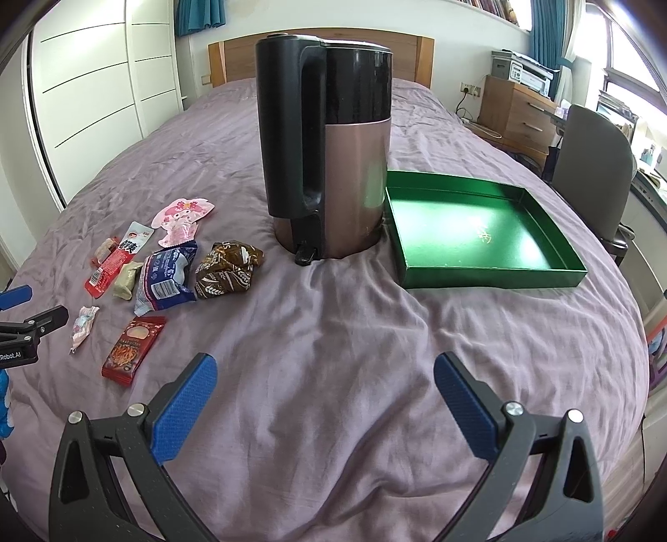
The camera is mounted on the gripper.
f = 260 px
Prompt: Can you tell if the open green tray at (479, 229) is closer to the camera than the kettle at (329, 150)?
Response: No

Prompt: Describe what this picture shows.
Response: A gripper's two blue-padded fingers reach over a bed with a grey-purple sheet, where a large dark and brown jug-like appliance with a handle, an empty green tray and several small wrapped packets are laid out, with another gripper partly in view at the left.

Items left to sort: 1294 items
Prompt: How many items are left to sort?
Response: 1294 items

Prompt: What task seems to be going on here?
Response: Probably sorting packaged snacks into a tray

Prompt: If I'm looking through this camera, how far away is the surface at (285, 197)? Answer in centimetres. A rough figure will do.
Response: Around 18 centimeters

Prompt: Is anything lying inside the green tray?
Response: No, it's empty

